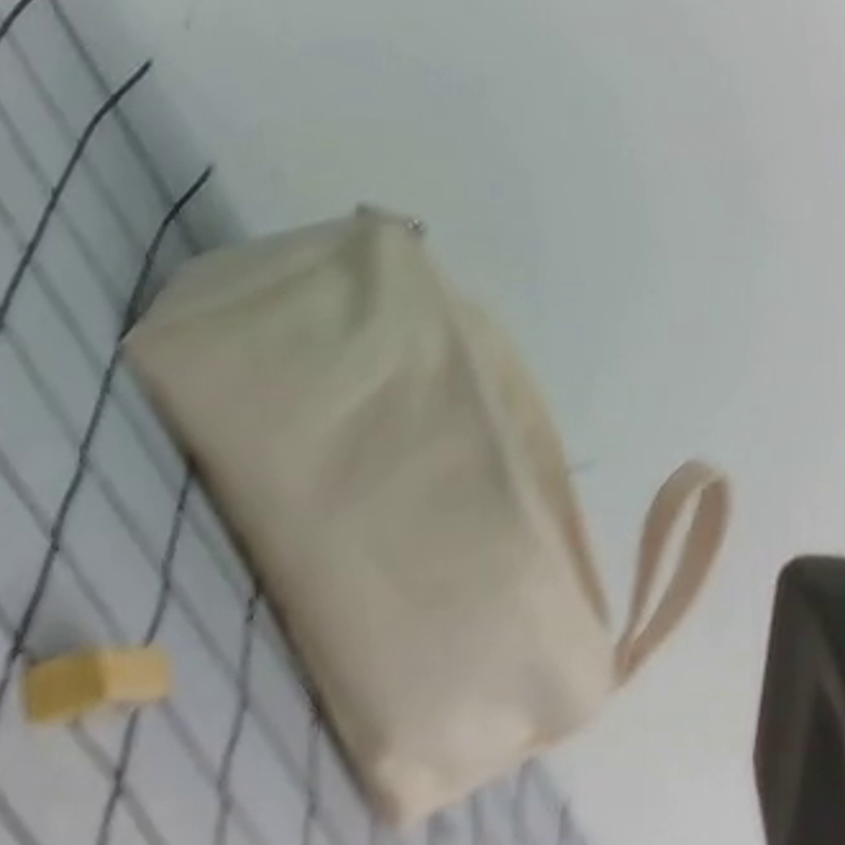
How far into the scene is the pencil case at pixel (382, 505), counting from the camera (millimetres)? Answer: ~499 millimetres
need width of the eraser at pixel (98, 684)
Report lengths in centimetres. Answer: ~1.6 centimetres
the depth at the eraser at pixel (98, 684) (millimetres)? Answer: ~377 millimetres
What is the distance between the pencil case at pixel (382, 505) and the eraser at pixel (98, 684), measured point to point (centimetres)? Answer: ~14.7 centimetres
